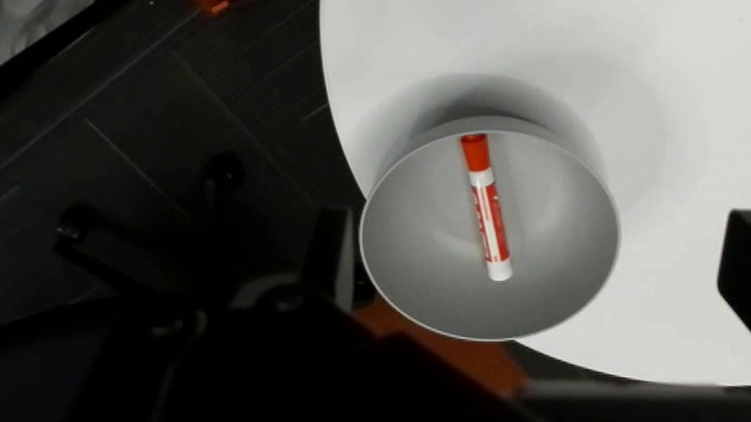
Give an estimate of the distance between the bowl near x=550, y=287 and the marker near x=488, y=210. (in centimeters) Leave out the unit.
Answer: 7.4
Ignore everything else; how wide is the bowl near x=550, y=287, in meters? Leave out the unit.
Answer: 0.166
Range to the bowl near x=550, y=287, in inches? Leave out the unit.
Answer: 20.0
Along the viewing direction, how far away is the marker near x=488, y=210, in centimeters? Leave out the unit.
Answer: 50.1
